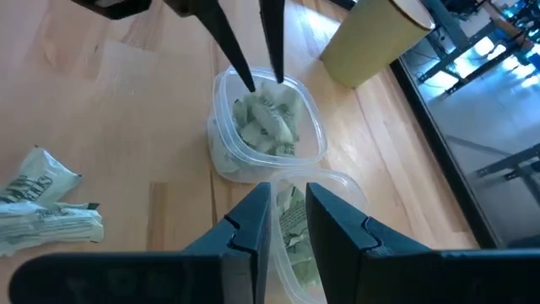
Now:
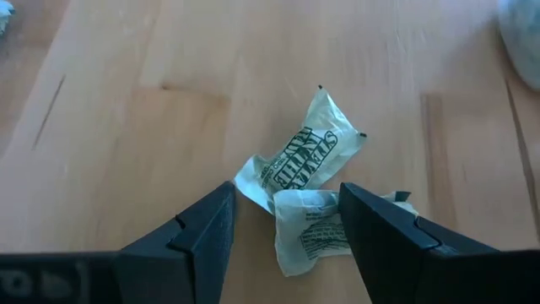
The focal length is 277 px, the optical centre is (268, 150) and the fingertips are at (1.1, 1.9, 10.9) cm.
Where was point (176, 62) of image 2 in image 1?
out of view
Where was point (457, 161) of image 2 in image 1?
[170, 225]
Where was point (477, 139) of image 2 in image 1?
[186, 211]
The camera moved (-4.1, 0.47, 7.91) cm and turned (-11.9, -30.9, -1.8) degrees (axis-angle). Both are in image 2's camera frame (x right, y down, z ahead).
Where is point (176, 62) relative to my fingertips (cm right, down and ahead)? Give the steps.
Match in image 1: out of view, so can't triangulate
Depth by eye ≈ 12.4 cm
Right of the camera = (x - centre x) · depth / focal length = (176 - 268) · 12.4 / 277 = -4.1 cm
Down from the camera = (y - centre y) · depth / focal length = (62 - 150) · 12.4 / 277 = -3.9 cm
From the fingertips = (right, down, depth) - fingertips = (-4.1, -3.9, 12.4) - (1.1, 1.9, 10.9) = (-5.2, -5.8, 1.5) cm
Between the fingers? no
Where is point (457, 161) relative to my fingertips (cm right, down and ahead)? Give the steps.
Match in image 1: (170, 225)
Lens distortion: small
With the camera's turn undone = (170, 225) rotated by (11.9, 30.9, 1.8) degrees = (324, 162)
Disparity in x = 324 - 457 = -133 px
Pixels from centre = 324 - 268 = 56 px
Depth = (focal length · move right - pixels from centre · move ahead) / disparity = (277 · (-4.1) - 56 · 7.91) / (-133) = (-1135.7 - 442.96) / (-133) = -1578.66 / (-133) = 11.9 cm
Right of the camera ≈ 8.3 cm
Down from the camera ≈ 0.5 cm
From the fingertips = (right, down, depth) - fingertips = (8.3, 0.5, 11.9) - (1.1, 1.9, 10.9) = (7.2, -1.4, 1.0) cm
Between the fingers? no
